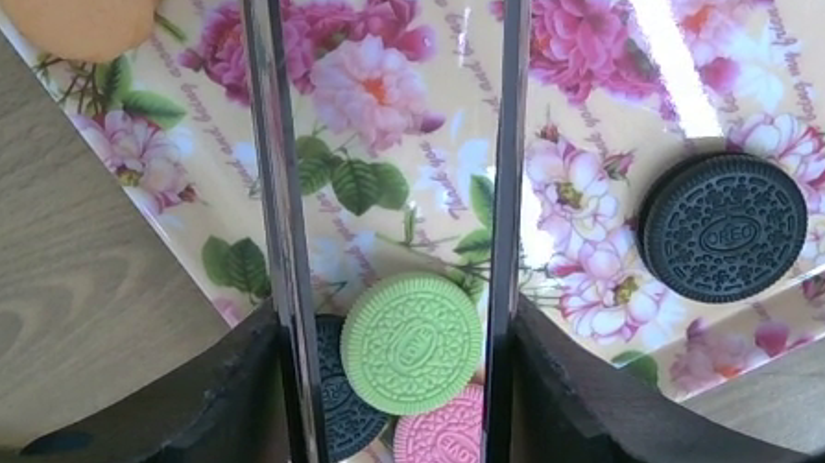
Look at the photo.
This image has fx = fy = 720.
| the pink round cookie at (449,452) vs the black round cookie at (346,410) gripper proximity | black round cookie |
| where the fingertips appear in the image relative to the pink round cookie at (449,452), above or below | above |
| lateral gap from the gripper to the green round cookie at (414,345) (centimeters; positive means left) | -0.5 |
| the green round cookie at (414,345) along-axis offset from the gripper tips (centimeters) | 2.8 |
